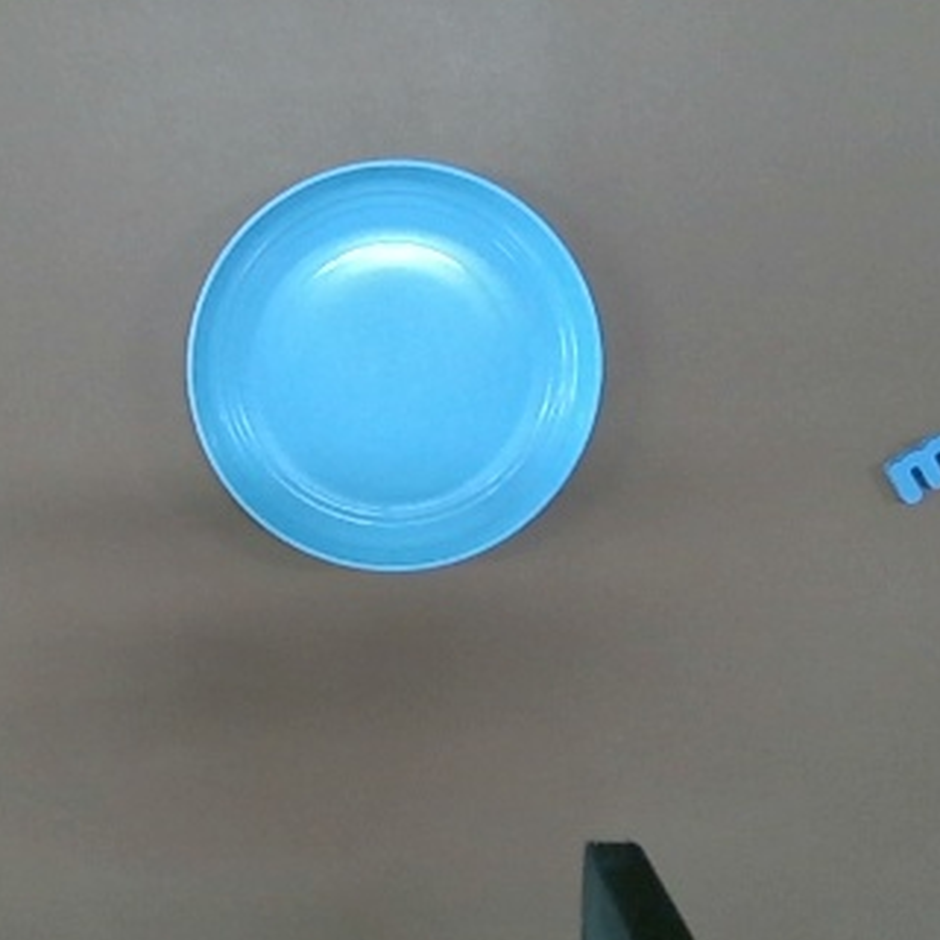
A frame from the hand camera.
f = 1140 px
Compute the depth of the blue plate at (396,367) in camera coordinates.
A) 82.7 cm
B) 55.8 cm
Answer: B) 55.8 cm
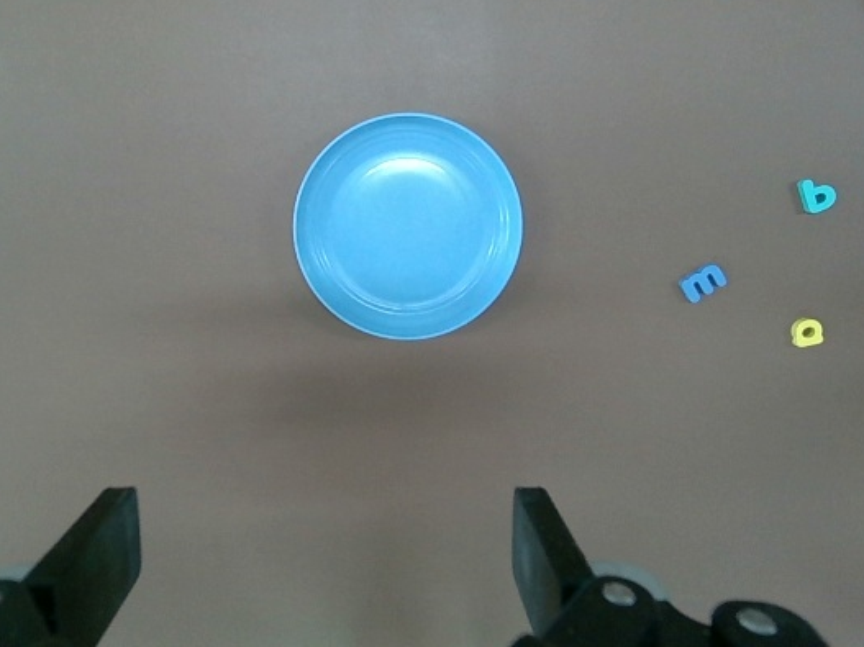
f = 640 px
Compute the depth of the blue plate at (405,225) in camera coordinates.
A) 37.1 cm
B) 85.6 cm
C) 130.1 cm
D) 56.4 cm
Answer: D) 56.4 cm
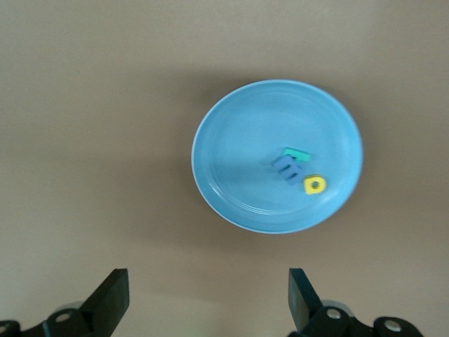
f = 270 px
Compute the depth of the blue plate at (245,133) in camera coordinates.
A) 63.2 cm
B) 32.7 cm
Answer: B) 32.7 cm
